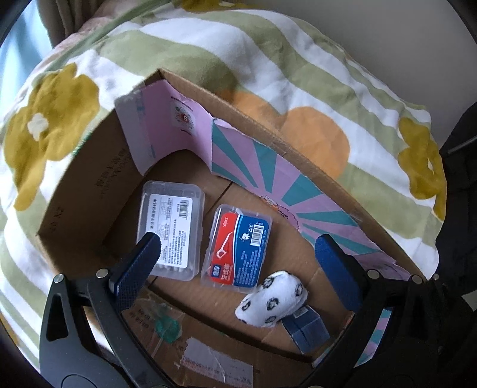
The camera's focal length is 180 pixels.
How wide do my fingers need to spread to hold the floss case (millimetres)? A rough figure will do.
Approximately 53 millimeters.
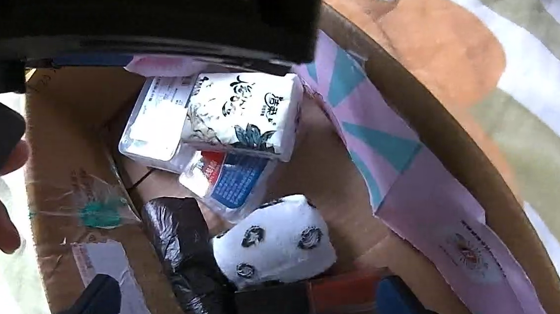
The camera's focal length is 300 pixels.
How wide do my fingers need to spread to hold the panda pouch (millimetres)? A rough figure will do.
Approximately 41 millimeters.
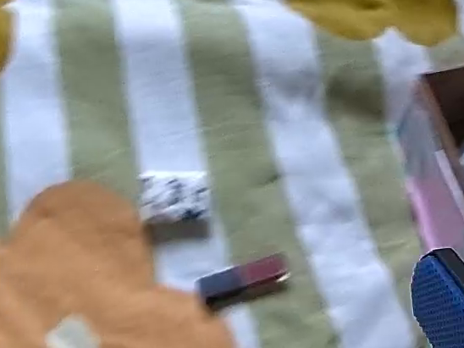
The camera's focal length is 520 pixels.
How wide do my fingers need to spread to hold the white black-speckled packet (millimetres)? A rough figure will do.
Approximately 66 millimeters.
